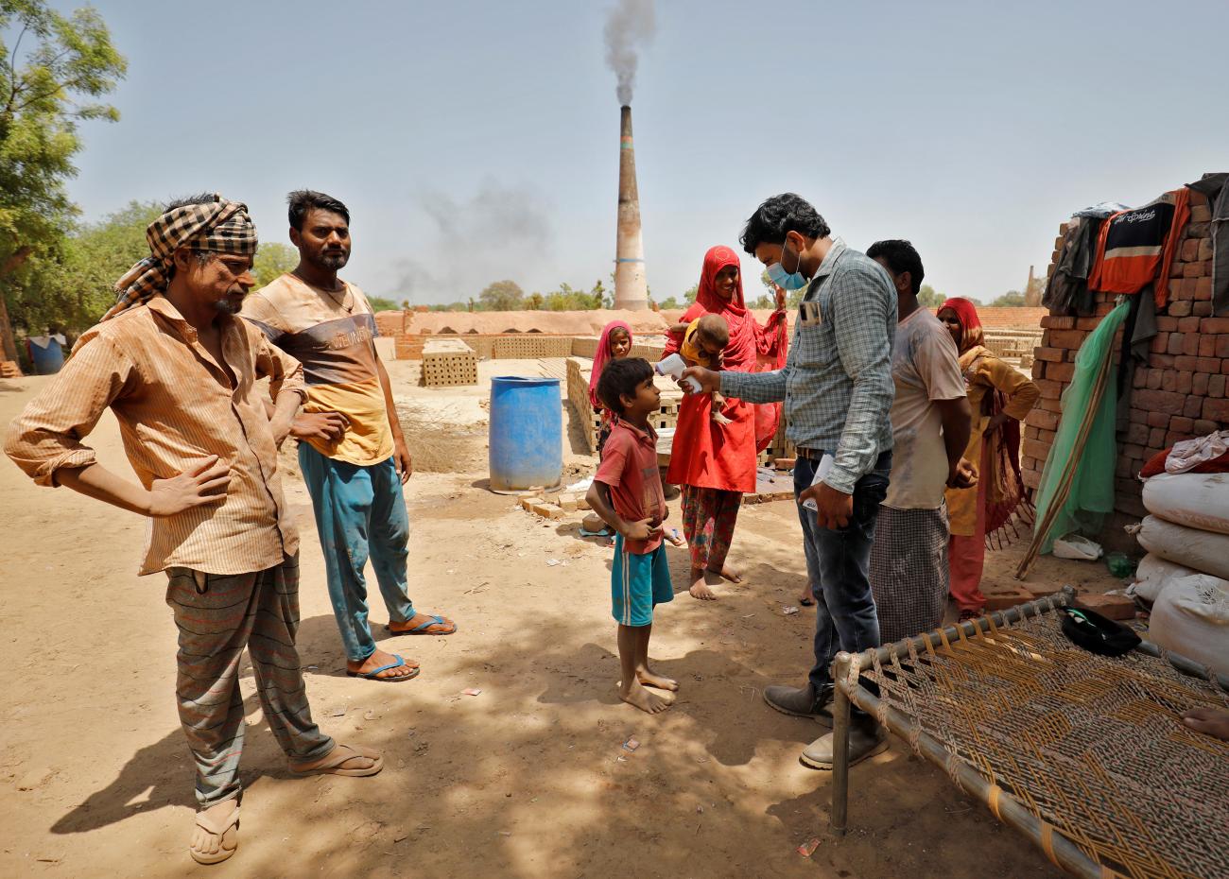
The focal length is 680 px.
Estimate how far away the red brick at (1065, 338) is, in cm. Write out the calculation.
Edge pixels: (1043, 336), (1084, 339)
Physical size ~ 30.6 cm
Size in pixels = sqrt((1084 - 1043)**2 + (339 - 336)**2) = 41 px
Depth = focal length * physical size / size in pixels = 680 * 30.6 / 41 = 507.5 cm
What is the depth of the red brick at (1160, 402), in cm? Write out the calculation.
Edge pixels: (1132, 397), (1188, 405)
Physical size ~ 37.2 cm
Size in pixels = sqrt((1188 - 1132)**2 + (405 - 397)**2) = 57 px
Depth = focal length * physical size / size in pixels = 680 * 37.2 / 57 = 443.8 cm
